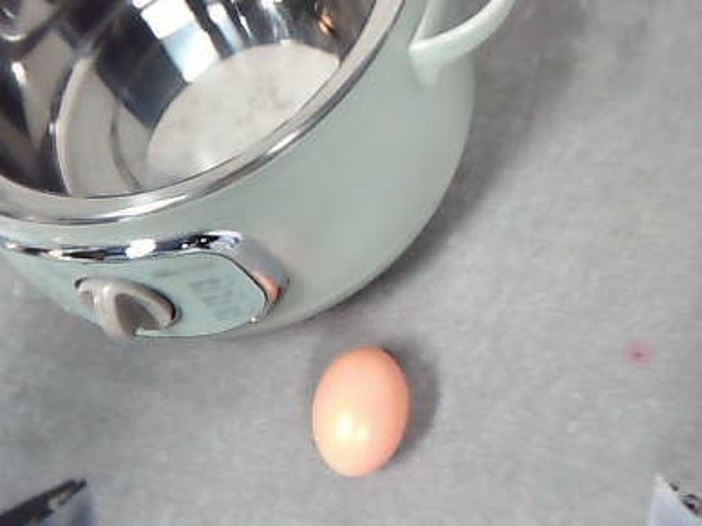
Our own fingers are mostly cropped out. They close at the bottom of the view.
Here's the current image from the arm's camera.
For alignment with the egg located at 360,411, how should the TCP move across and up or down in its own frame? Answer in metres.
0.012 m left, 0.081 m down

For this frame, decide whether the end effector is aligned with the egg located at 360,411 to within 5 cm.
no

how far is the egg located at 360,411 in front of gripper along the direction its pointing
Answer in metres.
0.201 m

